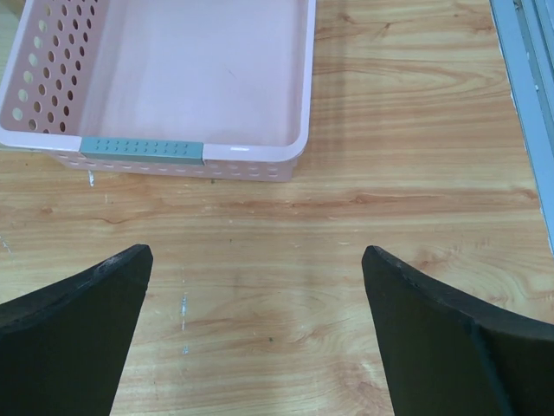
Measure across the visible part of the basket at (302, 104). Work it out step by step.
Physical span: about 20.7 cm
Opposite edges: (3, 79), (310, 91)
Span in the image = sqrt((310 - 3)^2 + (91 - 79)^2) = 307 px
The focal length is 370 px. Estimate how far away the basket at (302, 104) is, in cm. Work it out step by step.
Distance from the camera = focal length * physical span / span in the image = 370 * 20.7 / 307 = 24.9 cm
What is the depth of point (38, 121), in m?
0.278
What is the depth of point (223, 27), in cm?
35.4
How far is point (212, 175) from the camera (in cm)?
29.9
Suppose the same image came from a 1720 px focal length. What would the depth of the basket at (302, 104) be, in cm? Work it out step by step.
Distance from the camera = focal length * physical span / span in the image = 1720 * 20.7 / 307 = 116.0 cm
